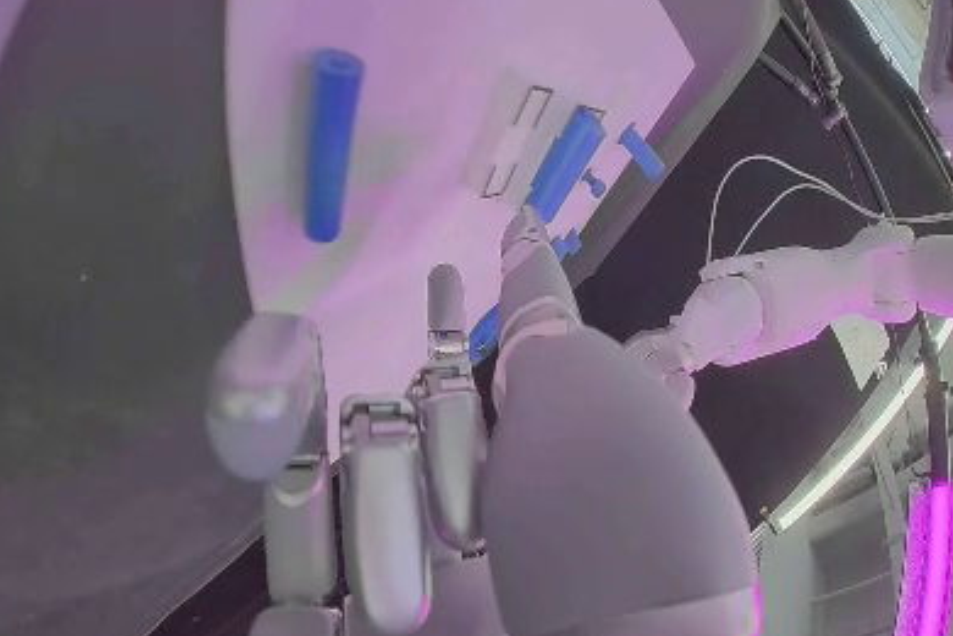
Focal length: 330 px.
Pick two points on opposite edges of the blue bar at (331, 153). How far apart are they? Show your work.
Actual size ≈ 4.8 cm
Edge pixels: (326, 241), (339, 51)
Apparent size = √((339 - 326)² + (241 - 51)²) = 190 px
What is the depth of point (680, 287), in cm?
77.8
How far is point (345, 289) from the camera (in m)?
0.15
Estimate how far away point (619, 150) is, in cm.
28.2
